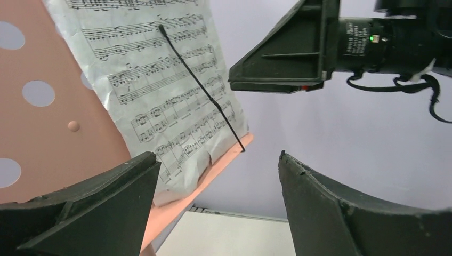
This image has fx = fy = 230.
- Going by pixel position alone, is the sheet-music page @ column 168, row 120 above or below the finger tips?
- above
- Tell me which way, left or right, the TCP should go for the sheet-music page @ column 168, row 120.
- left
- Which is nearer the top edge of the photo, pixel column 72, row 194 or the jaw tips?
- the jaw tips
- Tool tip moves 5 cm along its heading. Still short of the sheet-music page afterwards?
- yes
